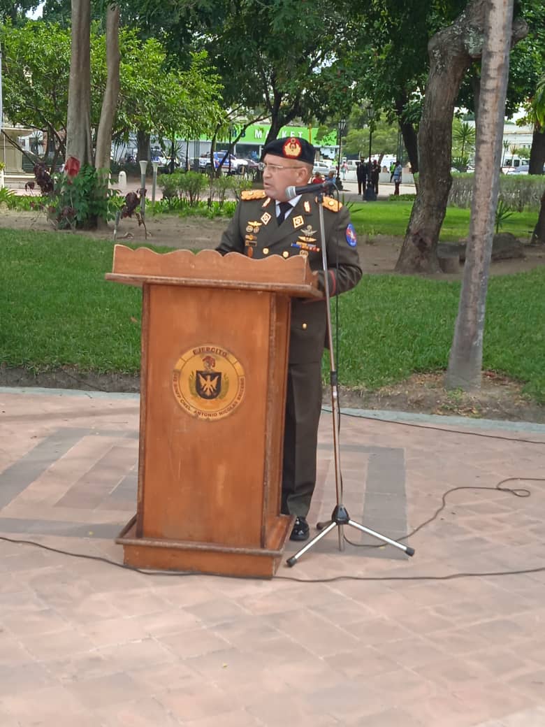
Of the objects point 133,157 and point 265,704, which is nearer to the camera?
point 265,704

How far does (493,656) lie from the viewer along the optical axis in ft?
12.4

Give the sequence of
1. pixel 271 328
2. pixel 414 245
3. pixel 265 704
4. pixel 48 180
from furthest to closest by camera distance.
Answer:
1. pixel 48 180
2. pixel 414 245
3. pixel 271 328
4. pixel 265 704

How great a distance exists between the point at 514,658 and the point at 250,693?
107cm

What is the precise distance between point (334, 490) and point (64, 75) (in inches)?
1159

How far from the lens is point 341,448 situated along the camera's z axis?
22.1 feet

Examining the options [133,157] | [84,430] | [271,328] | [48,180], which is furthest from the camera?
[133,157]

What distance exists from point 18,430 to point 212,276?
10.6 feet

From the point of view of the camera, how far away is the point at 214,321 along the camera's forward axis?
13.8ft

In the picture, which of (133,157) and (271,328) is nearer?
(271,328)

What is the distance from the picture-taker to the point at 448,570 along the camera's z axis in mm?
4668

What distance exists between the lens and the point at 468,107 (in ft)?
78.3

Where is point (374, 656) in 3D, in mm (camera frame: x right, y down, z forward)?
(388, 1110, 3723)

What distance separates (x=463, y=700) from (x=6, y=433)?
422 cm

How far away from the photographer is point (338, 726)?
126 inches

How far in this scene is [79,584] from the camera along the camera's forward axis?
4324 mm

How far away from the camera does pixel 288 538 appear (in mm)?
4930

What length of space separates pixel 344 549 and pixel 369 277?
837cm

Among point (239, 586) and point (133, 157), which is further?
point (133, 157)

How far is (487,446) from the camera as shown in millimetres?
6895

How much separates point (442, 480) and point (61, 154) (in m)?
41.0

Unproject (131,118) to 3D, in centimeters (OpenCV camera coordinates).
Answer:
(-514, -890, 3572)

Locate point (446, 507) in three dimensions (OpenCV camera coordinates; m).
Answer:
(0.99, 0.82, 5.59)
